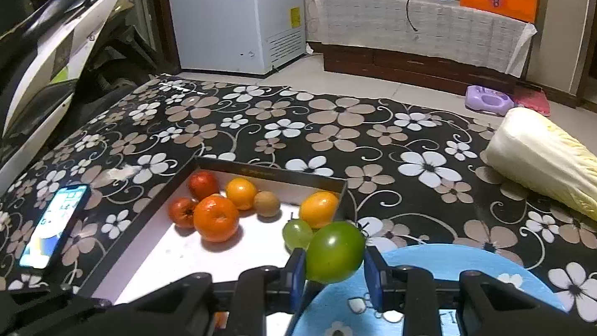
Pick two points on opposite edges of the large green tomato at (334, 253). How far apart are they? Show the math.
True span ≈ 2.9 cm
Endpoints: (330, 283), (340, 221)
Apparent span = √((340 − 330)² + (283 − 221)²) = 63 px
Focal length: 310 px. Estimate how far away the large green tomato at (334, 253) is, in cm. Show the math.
Depth = focal length × true span / apparent span = 310 × 2.9 / 63 = 14.3 cm
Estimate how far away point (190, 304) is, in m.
0.068
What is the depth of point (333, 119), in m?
0.457
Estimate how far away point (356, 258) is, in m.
0.137
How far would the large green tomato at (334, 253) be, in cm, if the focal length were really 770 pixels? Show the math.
Depth = focal length × true span / apparent span = 770 × 2.9 / 63 = 35.4 cm
